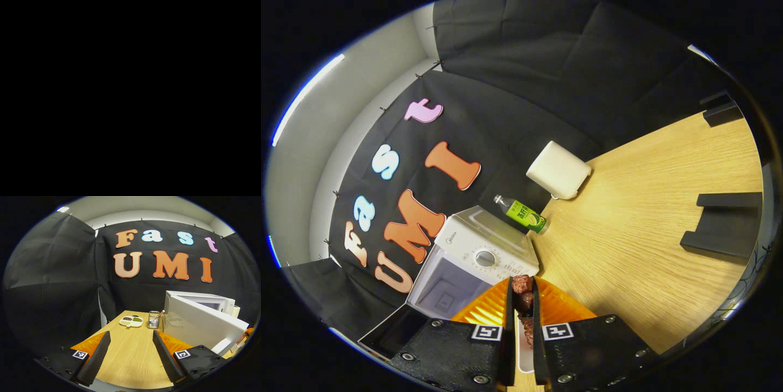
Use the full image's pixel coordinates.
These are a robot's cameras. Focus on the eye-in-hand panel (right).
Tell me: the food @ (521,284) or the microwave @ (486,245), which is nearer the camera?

That would be the food.

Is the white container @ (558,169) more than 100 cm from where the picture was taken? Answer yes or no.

No.

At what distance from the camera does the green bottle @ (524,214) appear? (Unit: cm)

Around 55.2 cm.

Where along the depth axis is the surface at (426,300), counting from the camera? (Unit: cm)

44.3 cm, roughly.

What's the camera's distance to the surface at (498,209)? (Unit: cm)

Maybe 85.9 cm.

